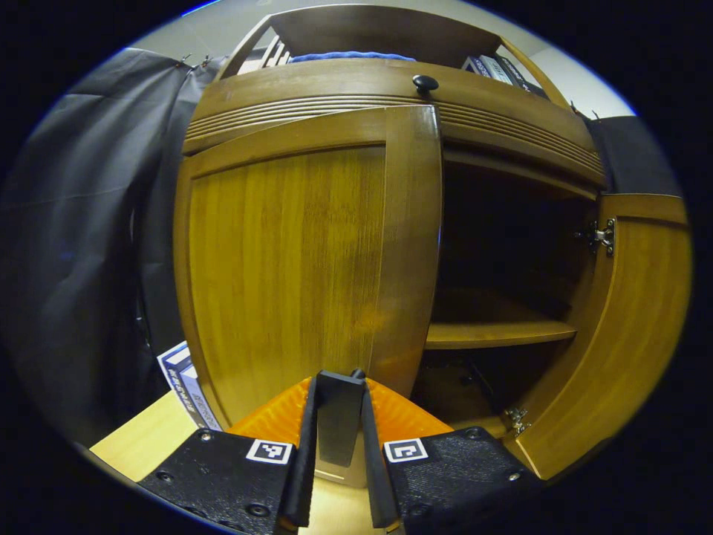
distance camera to the point at <241, 206>	17.5 cm
the point at <462, 403> → the point at <510, 291> length	29.2 cm
camera depth of the point at <512, 296>	38.9 cm
depth to the point at <497, 153>	17.9 cm
